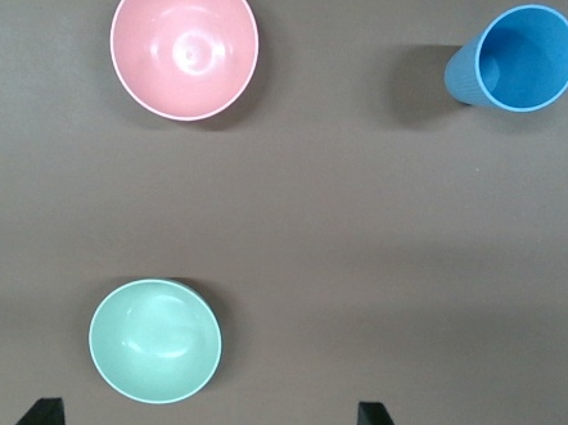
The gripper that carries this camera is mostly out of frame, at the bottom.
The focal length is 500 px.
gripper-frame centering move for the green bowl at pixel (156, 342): left 9 cm, then down 11 cm
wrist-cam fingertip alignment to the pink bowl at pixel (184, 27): left 5 cm, then up 22 cm
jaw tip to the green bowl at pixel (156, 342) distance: 41 cm
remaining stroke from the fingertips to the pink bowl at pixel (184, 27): 35 cm
